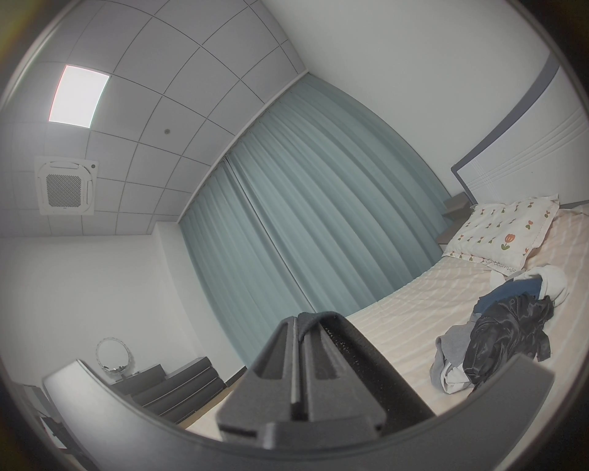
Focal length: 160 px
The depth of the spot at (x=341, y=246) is one hundred forty-six centimetres.
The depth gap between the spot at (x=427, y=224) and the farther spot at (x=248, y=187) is seventy-six centimetres.
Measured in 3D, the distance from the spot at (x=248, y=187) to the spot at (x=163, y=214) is one hundred eighty centimetres.
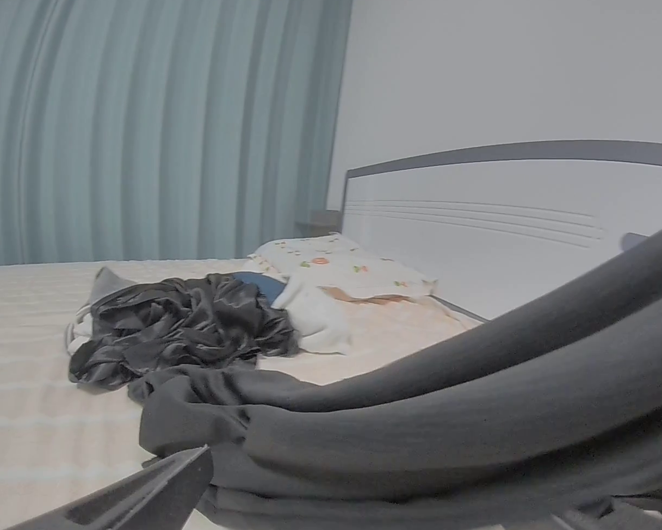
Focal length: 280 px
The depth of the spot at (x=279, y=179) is one hundred sixty-three centimetres.
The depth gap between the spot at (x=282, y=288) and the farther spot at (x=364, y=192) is seventy-four centimetres.
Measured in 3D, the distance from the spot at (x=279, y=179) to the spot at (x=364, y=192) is sixty-three centimetres.
